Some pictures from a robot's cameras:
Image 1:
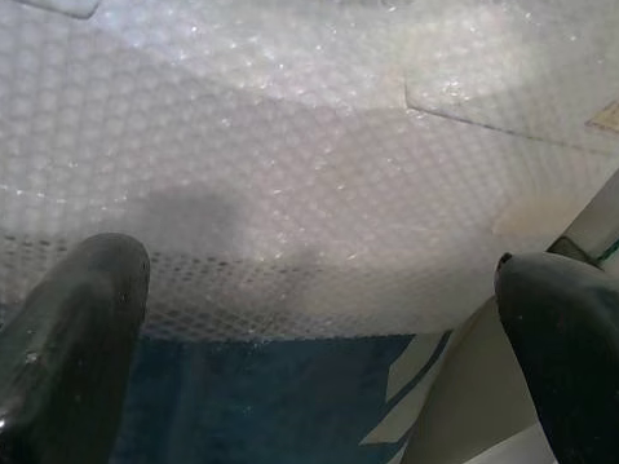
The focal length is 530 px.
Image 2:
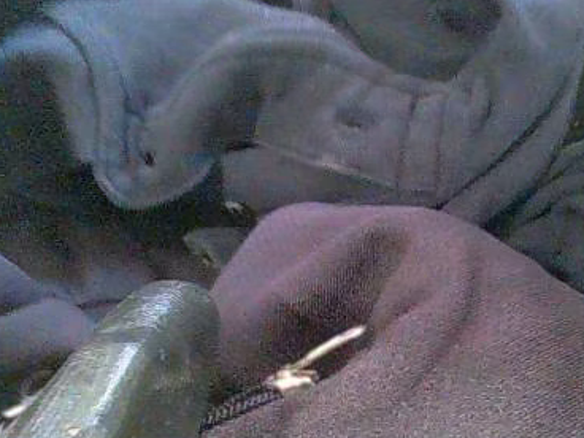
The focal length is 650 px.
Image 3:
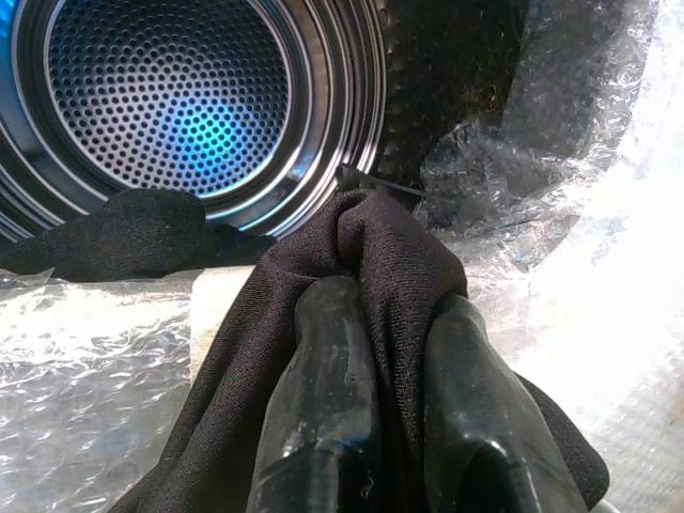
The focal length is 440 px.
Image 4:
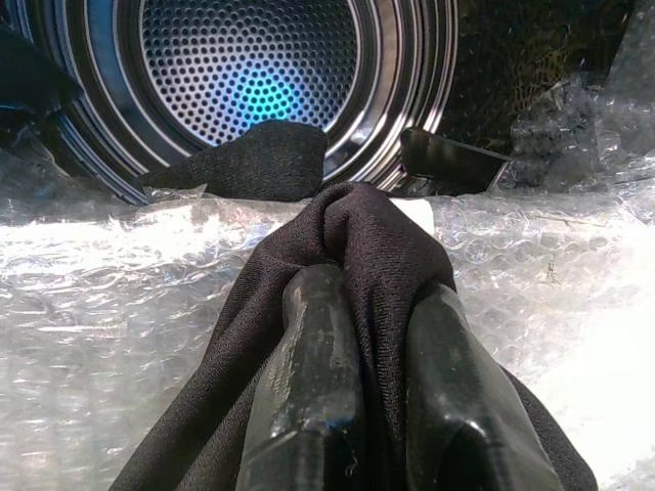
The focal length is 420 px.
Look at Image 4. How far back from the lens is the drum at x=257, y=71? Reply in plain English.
The camera is 26 in from the drum at x=257, y=71.

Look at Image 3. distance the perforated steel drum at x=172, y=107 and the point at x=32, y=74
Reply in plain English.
Just about 7 in.

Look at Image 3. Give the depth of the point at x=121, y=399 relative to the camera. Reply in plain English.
The point at x=121, y=399 sits about 5 in away.

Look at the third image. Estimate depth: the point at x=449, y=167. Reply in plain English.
9 in, roughly.

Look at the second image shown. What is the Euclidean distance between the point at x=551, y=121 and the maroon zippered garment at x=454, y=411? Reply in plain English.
Roughly 5 in in a straight line.

